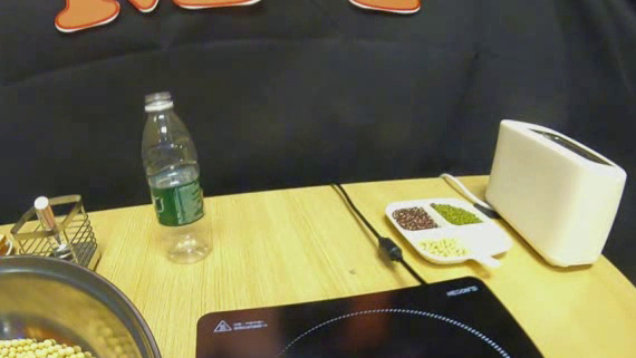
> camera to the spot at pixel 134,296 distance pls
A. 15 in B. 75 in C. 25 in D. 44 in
A
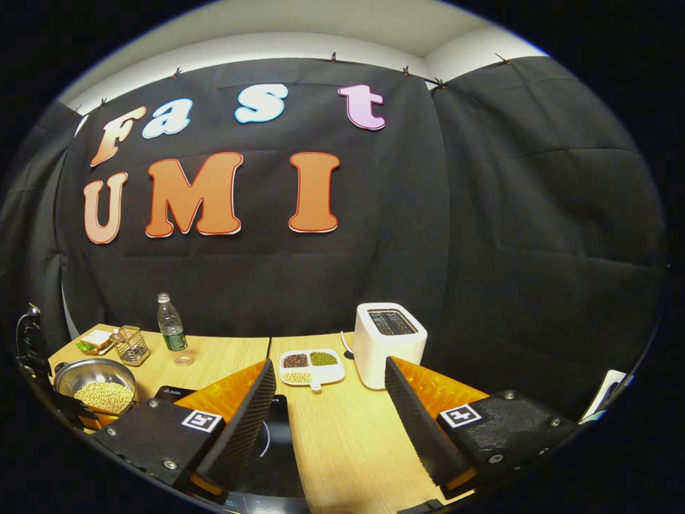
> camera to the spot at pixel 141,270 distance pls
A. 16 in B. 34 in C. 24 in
C
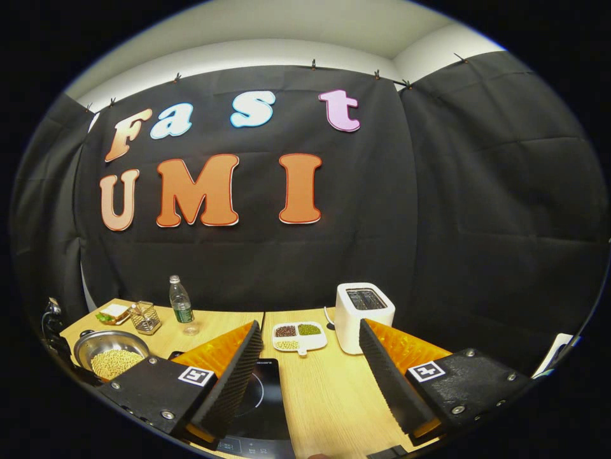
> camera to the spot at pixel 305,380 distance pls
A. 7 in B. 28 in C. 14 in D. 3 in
C
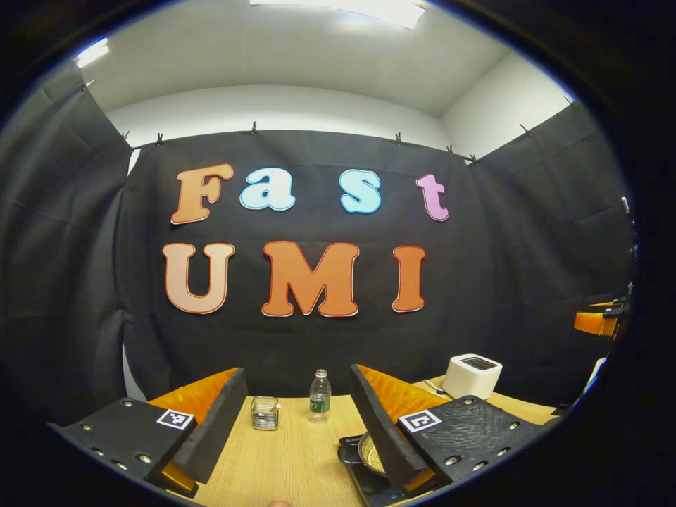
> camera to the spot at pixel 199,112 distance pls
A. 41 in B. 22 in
A
